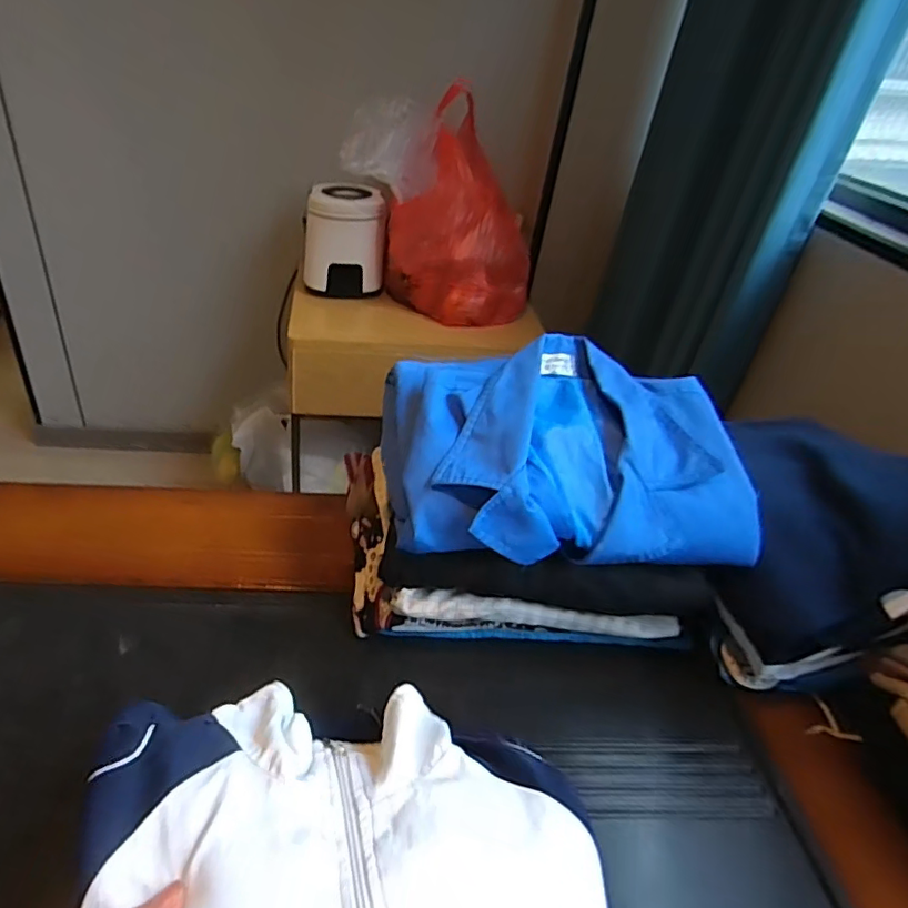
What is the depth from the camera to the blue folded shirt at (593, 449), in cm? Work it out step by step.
Edge pixels: (379, 449), (739, 454)
True size parallel to the image plane ≈ 33.4 cm
Size in pixels = √((739 - 379)² + (454 - 449)²) = 360 px
Focal length ≈ 620 px
Depth = focal length × true size / size in pixels = 620 × 33.4 / 360 = 57.5 cm
